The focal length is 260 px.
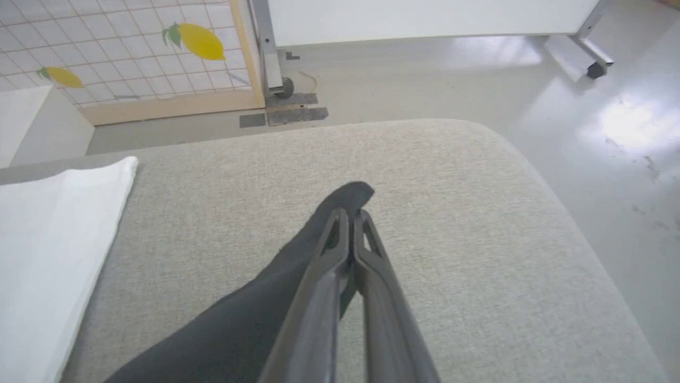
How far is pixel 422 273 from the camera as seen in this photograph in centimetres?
17.3

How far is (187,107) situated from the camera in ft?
2.328

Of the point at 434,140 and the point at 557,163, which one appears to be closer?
the point at 434,140

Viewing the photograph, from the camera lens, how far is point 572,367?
151mm

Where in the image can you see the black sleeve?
(255, 314)

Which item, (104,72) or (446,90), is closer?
(104,72)

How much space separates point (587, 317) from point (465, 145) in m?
0.161

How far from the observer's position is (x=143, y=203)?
0.618ft

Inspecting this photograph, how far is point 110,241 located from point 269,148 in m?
0.131

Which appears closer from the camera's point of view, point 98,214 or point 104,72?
point 98,214

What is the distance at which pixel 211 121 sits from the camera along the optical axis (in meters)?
0.739

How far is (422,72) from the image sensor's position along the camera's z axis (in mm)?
895

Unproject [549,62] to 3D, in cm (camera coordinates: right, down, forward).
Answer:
(79.1, -48.4, 95.0)

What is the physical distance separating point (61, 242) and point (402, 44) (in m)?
1.087

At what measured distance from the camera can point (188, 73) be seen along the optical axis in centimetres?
63.1

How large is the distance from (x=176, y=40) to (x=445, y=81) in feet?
2.581

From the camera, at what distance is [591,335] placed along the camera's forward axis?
0.162 meters

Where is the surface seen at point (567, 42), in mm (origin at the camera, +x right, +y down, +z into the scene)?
(937, -610, 1024)
